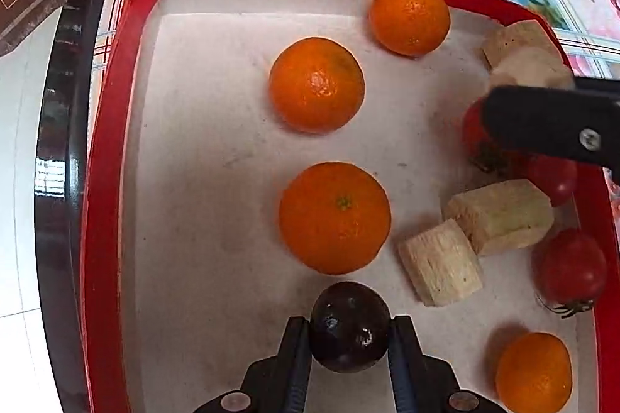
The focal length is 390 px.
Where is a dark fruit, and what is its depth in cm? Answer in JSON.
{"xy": [348, 335], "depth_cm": 11.0}
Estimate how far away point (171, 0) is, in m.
0.139
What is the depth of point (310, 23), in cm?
16.2
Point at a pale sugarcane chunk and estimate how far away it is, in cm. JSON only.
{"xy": [501, 216], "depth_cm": 13.3}
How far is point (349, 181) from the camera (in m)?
0.119
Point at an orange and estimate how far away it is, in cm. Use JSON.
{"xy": [334, 210], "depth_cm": 11.5}
